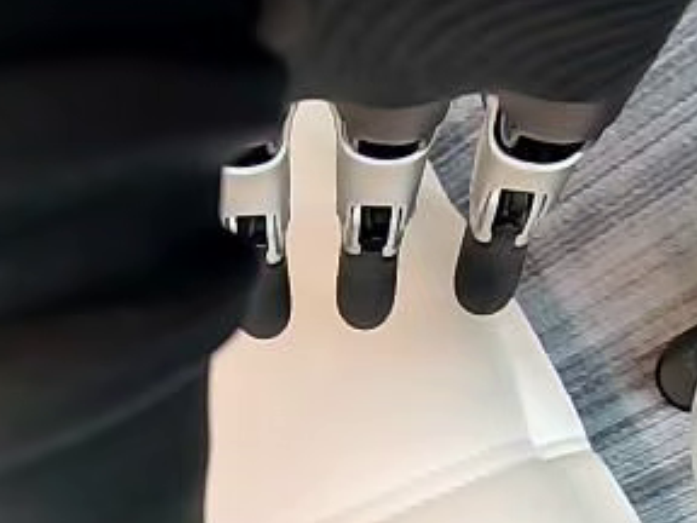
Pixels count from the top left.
From the viewpoint of this shot, is the surface at [657, 265] under 40 cm away? Write 1 for yes and 0 for no. Answer: 0
Depth to the surface at [521, 139], please. Answer: It's about 13.7 cm away.
Let me know the depth of the surface at [574, 289]. Answer: It's 57.9 cm away.
When you look at this photo, can you tell me which of the two, the surface at [492, 497] or the surface at [676, 499], is positioned farther away from the camera that took it? Answer: The farther one is the surface at [676, 499].
